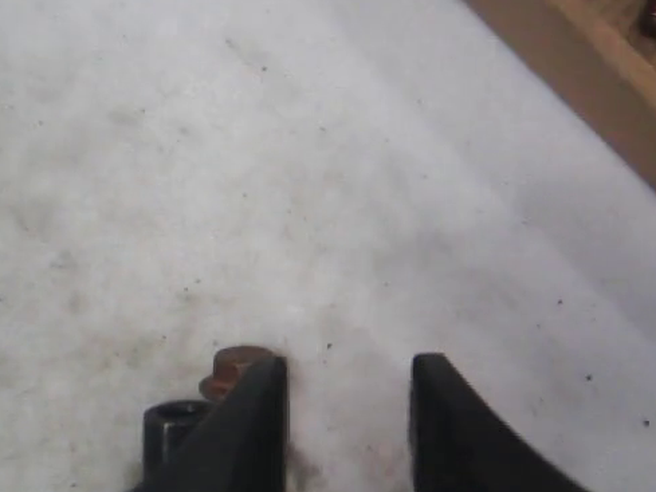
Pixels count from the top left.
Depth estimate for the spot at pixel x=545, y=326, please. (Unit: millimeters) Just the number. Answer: 171
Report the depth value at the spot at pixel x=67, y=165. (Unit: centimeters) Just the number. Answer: 17.0
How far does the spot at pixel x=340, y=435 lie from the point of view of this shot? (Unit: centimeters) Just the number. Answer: 17.2
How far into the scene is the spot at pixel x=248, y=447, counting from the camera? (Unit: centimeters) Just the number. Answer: 8.6
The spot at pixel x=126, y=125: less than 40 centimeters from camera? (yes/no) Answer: yes
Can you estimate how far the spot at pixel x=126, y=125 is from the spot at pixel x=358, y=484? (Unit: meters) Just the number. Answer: 0.110
